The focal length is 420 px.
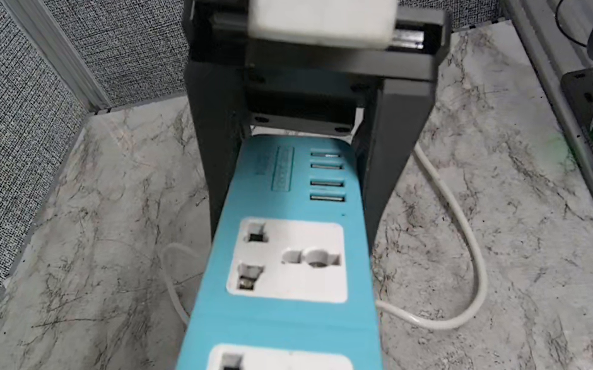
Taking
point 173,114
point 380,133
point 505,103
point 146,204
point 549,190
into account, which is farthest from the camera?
point 173,114

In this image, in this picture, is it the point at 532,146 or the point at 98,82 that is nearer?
the point at 532,146

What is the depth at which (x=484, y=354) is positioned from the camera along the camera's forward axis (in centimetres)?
35.9

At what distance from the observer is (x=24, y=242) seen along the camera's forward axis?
578 millimetres

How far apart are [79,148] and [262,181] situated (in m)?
0.652

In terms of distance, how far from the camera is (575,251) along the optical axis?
0.397m

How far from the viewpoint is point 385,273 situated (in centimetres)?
42.4

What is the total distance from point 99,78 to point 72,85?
0.049 m

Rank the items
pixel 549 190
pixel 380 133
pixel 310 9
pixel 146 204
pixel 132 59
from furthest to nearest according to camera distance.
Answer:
pixel 132 59 > pixel 146 204 > pixel 549 190 > pixel 380 133 > pixel 310 9

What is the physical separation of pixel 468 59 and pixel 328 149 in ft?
1.607

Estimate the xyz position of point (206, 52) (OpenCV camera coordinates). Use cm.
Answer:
(-3.3, -4.5, 15.6)

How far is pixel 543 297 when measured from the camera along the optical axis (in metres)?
0.378

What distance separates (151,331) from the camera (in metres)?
0.441

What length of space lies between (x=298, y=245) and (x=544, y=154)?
432 mm

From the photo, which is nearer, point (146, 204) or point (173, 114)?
point (146, 204)

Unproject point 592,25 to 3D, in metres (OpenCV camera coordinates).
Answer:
(0.359, -0.181, 0.569)

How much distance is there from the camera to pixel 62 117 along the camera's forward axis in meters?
0.728

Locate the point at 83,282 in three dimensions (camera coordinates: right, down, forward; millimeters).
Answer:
(-270, 116, 506)

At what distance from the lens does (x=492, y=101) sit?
532 mm

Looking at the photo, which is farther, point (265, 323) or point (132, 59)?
point (132, 59)

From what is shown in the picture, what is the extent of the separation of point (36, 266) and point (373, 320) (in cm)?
58.2

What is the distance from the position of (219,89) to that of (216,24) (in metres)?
0.023

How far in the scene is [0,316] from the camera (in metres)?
0.503
